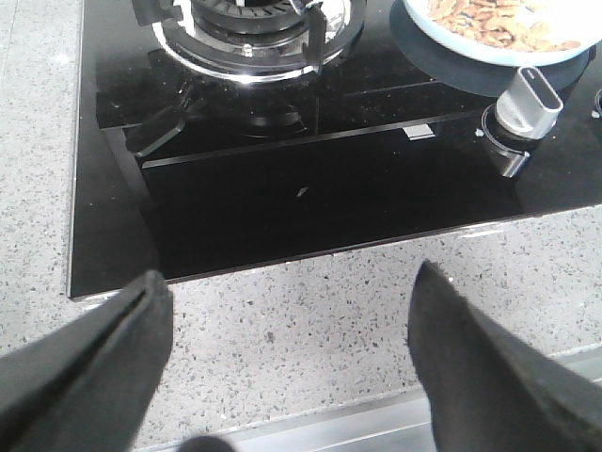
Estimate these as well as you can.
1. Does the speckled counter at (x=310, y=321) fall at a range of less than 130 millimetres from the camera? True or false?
false
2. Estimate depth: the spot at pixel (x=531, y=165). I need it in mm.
325
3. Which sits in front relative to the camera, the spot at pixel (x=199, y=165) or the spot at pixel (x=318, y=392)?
spot at pixel (x=318, y=392)
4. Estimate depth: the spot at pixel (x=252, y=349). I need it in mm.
254
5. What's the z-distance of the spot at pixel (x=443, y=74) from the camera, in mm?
375
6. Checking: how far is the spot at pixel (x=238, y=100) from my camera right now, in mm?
354
